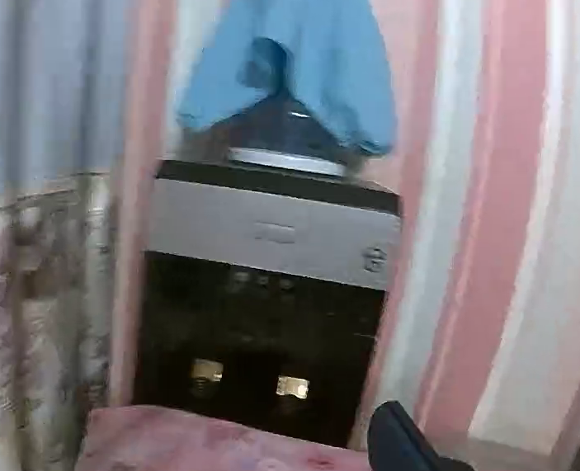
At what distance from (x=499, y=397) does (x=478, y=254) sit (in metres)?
0.34

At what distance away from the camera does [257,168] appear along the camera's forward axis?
754 millimetres

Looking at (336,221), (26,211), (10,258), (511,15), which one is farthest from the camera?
(511,15)

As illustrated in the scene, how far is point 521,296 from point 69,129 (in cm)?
92.6

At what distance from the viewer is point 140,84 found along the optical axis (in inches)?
39.66

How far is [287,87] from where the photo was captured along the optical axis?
75.7 centimetres

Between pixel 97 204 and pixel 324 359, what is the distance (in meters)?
0.53

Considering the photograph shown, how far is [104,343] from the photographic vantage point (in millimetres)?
1032

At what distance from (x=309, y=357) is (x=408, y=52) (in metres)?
0.62

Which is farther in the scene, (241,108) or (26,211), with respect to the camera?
(241,108)

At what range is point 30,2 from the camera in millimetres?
549

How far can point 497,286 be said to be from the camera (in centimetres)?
101.6

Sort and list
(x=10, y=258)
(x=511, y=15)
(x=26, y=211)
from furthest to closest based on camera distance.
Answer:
(x=511, y=15) > (x=26, y=211) > (x=10, y=258)

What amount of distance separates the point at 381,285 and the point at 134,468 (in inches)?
15.94

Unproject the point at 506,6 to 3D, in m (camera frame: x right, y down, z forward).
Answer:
(0.470, -0.470, 0.917)

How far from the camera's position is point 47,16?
59.2cm

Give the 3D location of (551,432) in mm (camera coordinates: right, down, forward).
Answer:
(659, 446, 1053)

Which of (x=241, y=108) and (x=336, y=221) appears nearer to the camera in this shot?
(x=336, y=221)

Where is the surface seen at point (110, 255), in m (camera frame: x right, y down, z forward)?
(-0.375, 0.039, 1.020)

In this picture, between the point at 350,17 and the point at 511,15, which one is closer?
the point at 350,17

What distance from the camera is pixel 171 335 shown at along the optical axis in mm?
744

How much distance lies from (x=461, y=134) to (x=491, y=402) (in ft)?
1.92

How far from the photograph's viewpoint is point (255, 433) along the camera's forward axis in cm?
59.7
